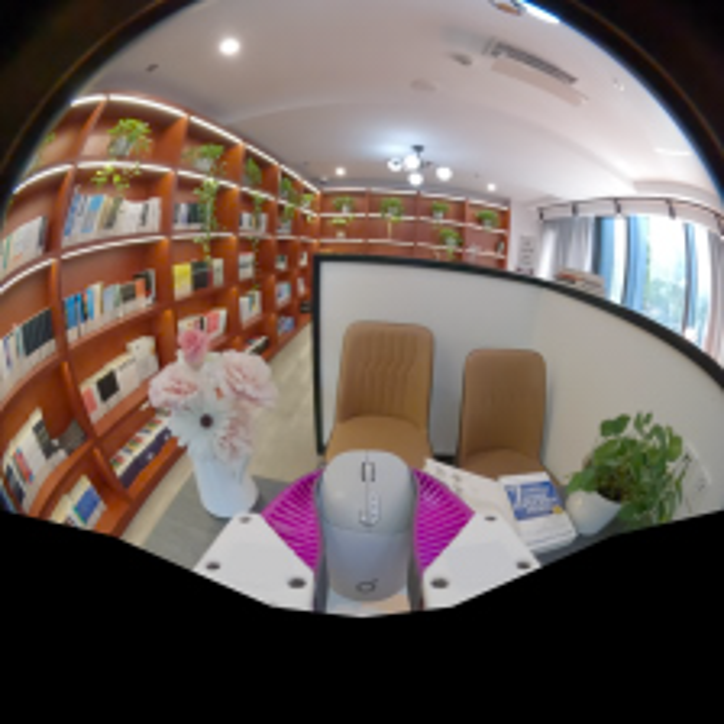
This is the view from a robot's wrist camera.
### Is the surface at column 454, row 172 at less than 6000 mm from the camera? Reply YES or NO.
YES

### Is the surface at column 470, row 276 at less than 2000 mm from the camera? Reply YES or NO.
YES

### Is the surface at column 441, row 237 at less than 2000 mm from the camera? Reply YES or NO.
NO

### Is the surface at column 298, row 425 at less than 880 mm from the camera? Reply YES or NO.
NO

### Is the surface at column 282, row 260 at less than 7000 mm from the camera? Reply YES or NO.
YES

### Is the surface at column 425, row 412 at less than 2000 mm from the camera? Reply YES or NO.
YES

